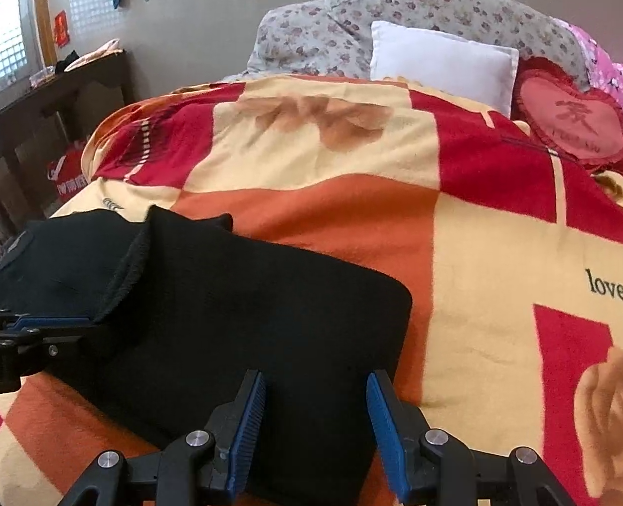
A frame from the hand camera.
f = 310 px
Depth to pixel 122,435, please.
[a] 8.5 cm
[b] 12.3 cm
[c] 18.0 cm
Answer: [b]
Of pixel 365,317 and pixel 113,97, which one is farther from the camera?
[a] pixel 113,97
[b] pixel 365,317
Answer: [a]
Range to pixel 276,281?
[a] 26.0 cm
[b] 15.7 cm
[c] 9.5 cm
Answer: [b]
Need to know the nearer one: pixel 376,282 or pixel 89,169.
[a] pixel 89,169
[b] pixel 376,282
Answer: [b]
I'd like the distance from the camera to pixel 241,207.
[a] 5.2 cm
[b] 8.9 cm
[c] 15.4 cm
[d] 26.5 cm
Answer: [d]
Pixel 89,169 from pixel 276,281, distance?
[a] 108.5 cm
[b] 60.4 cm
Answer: [b]
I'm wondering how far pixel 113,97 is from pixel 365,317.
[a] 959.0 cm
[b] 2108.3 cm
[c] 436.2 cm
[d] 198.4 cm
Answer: [d]
